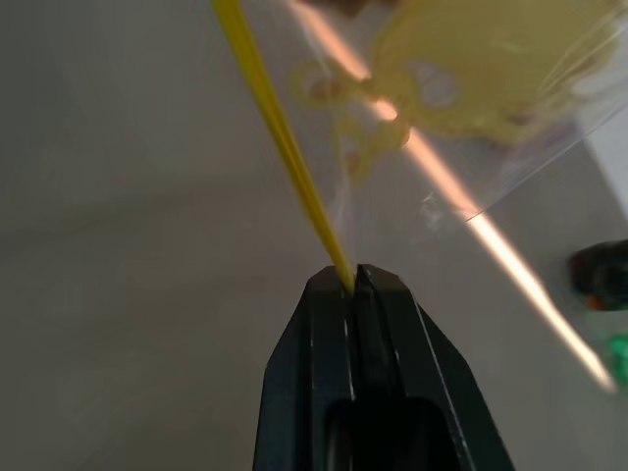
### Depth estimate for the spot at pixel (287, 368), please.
6.3 centimeters

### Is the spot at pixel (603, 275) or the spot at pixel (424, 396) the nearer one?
The spot at pixel (424, 396)

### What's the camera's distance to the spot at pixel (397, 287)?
7.6 centimeters

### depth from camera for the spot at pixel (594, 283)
33.5 centimeters

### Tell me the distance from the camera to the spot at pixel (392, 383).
6.2 centimeters

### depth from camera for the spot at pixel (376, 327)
7.0 centimeters

